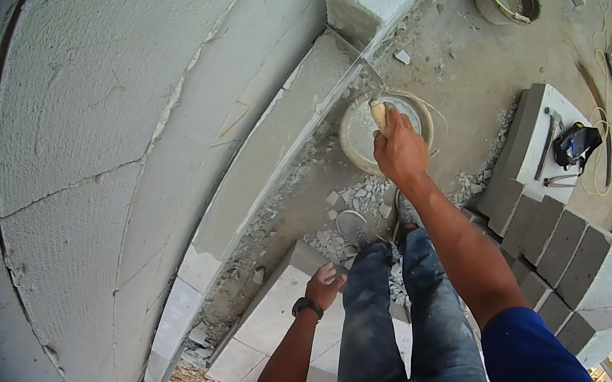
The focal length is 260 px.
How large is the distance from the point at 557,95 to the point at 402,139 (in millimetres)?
863

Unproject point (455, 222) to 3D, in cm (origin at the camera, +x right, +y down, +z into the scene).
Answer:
(21.7, 4.8, 33.2)

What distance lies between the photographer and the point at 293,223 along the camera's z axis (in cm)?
108.4

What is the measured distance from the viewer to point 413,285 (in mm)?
695

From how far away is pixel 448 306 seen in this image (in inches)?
20.88

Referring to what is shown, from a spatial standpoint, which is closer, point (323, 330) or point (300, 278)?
point (300, 278)

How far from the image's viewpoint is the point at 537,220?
20.35 inches

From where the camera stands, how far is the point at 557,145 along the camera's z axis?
1.998 ft

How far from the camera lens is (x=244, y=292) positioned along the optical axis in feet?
4.07

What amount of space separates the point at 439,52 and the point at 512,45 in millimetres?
391

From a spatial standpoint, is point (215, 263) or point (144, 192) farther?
point (215, 263)

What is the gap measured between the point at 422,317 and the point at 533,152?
71.7 cm

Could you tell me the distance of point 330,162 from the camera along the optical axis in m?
0.97

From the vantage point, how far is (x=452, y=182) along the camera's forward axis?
932 mm

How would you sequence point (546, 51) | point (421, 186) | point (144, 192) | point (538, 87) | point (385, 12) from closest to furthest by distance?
point (385, 12), point (144, 192), point (421, 186), point (538, 87), point (546, 51)

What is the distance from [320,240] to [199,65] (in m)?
0.91

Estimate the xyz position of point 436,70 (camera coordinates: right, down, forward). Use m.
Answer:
(0.480, -0.456, 0.804)

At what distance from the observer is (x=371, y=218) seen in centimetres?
101.7

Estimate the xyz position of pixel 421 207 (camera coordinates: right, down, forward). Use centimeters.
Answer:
(17.2, 2.5, 36.1)

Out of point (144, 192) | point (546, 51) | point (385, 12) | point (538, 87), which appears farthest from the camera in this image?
point (546, 51)

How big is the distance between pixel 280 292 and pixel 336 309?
0.27 metres

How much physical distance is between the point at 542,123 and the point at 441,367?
0.88 metres

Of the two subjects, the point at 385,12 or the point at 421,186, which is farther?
the point at 421,186
